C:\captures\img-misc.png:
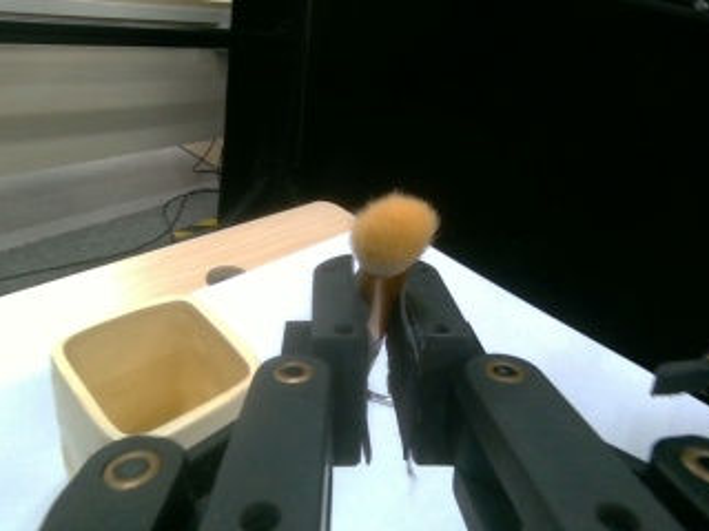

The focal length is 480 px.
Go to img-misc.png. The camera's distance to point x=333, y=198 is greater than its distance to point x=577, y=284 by 16 inches.
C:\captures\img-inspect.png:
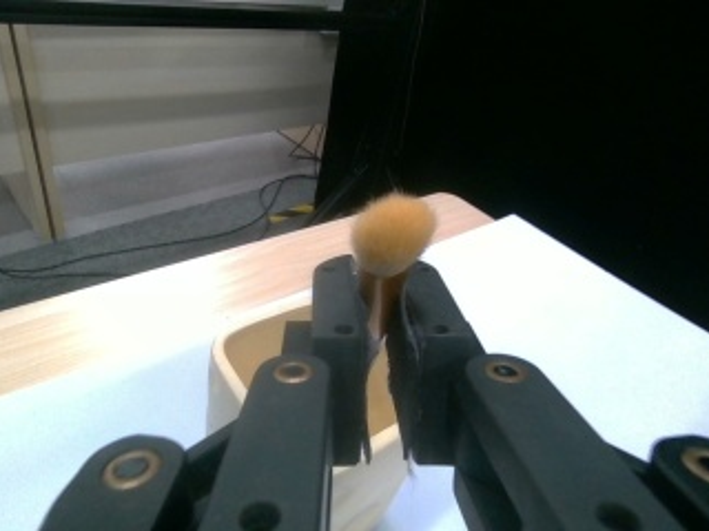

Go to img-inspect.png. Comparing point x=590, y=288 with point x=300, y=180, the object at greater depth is point x=300, y=180.
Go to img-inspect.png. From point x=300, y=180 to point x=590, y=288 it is 64 inches.
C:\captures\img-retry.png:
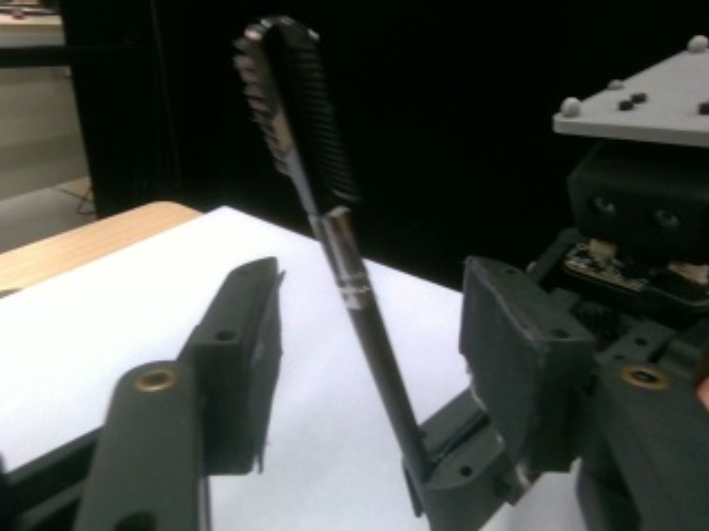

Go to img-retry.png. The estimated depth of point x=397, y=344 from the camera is 15 inches.
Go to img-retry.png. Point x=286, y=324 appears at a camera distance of 15 inches.
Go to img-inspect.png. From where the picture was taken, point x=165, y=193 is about 66 inches away.
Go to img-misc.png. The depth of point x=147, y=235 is 65 inches.
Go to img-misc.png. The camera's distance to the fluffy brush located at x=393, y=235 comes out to 3 inches.
